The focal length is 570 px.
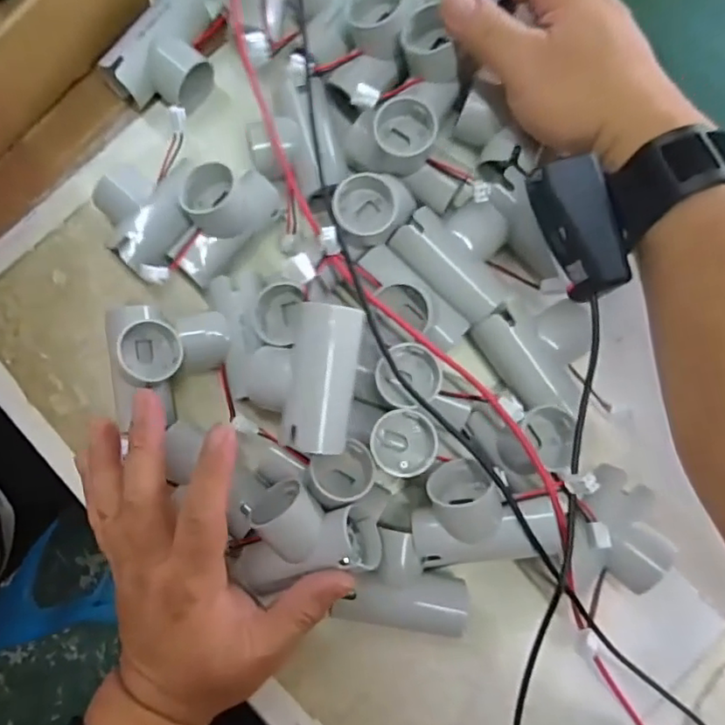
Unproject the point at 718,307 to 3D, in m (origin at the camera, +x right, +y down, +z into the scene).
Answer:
(0.151, -0.023, 0.266)

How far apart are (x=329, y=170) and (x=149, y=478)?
8.44 inches

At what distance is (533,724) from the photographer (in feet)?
1.098

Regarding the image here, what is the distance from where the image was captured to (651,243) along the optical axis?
0.995 ft

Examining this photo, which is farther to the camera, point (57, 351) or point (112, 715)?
point (57, 351)

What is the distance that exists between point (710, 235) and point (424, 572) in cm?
21.8

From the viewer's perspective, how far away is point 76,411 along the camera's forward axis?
348 millimetres

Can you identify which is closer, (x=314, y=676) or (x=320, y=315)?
(x=320, y=315)

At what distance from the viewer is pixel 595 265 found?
0.982 ft

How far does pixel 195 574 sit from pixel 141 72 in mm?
303

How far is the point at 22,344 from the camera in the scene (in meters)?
0.353

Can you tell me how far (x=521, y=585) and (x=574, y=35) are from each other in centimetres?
29.9

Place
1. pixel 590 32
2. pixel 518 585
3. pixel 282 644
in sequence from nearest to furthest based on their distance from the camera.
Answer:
pixel 282 644 < pixel 590 32 < pixel 518 585

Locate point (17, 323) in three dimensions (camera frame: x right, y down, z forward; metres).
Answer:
(-0.225, -0.025, 0.354)

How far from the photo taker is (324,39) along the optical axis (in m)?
0.367

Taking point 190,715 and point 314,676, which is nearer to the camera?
point 190,715

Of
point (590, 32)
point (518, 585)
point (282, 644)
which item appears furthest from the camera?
point (518, 585)

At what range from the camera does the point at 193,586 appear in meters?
0.269

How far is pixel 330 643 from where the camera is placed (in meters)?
0.332

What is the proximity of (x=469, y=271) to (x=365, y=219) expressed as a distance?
0.071 m

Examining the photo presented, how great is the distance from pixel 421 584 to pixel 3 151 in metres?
0.383

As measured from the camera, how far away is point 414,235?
350 mm

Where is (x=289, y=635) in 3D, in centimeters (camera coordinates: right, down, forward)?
(-3.7, 13.8, 27.9)
